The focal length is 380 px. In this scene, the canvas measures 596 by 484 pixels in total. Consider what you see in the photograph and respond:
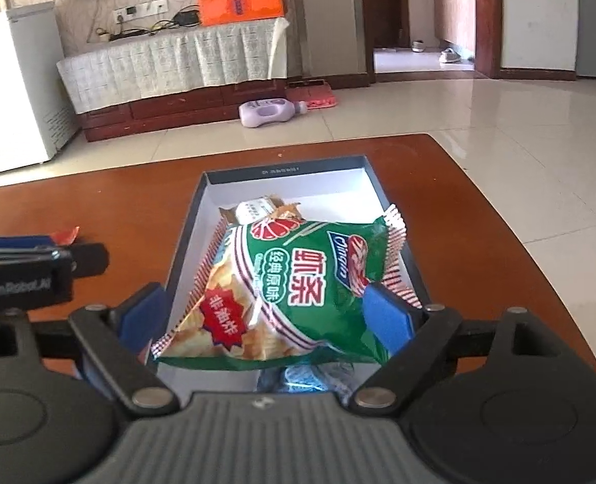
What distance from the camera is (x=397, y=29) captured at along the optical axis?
307.2 cm

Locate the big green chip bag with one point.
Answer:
(300, 290)

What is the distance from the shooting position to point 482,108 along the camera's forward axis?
1.759 m

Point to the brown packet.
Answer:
[256,209]

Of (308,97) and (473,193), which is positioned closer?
(473,193)

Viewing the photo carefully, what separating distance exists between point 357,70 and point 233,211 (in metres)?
2.064

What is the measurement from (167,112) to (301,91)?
746 mm

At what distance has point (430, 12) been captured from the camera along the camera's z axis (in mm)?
2933

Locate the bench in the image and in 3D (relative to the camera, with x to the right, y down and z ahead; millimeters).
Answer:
(54,209), at (-320, -35, 422)

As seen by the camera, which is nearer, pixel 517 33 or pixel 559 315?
pixel 559 315

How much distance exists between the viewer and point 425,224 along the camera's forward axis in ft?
1.124

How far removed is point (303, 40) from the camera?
194.8 centimetres

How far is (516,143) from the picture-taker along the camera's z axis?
1.421 m

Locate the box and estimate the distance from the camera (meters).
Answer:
(310,184), 0.382 meters

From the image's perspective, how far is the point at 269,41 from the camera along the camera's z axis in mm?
1588

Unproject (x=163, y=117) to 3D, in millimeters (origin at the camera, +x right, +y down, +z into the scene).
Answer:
(-703, -642, 1807)

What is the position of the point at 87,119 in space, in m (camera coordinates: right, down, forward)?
(-1.148, -0.648, 1.751)

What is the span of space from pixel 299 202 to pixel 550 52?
9.395ft

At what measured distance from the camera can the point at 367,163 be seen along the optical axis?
354 millimetres

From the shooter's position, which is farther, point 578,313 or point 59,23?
point 59,23

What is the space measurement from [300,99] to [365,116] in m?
0.363
